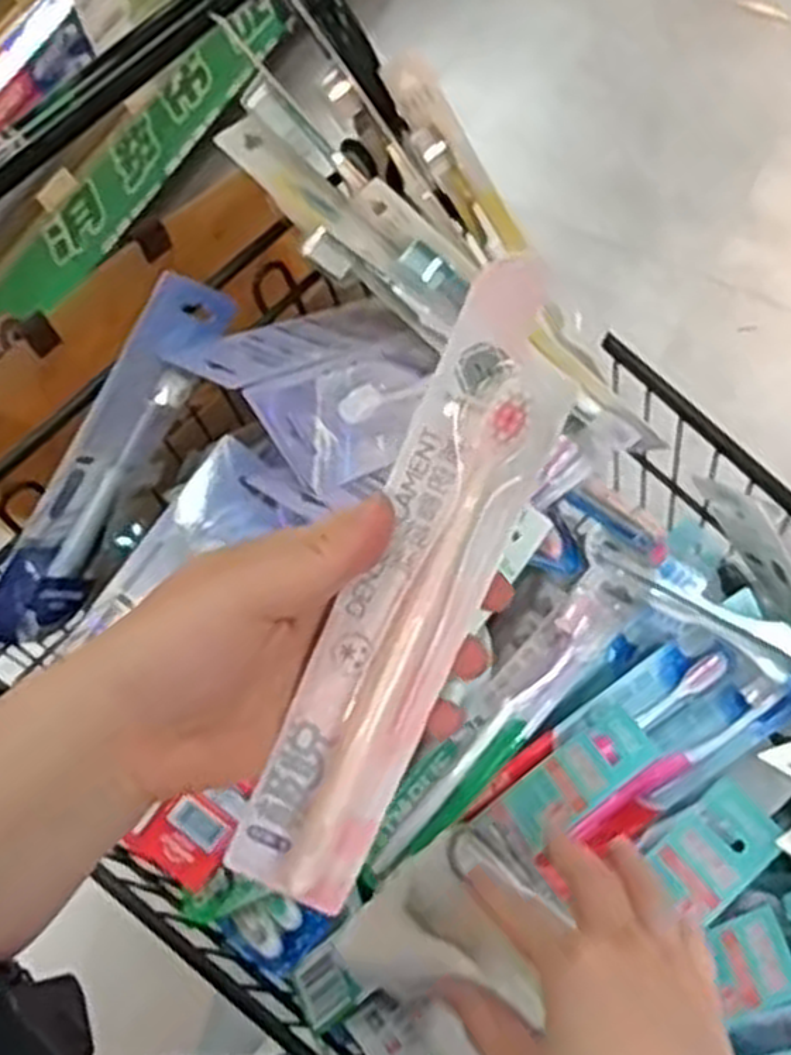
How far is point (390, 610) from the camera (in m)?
0.345
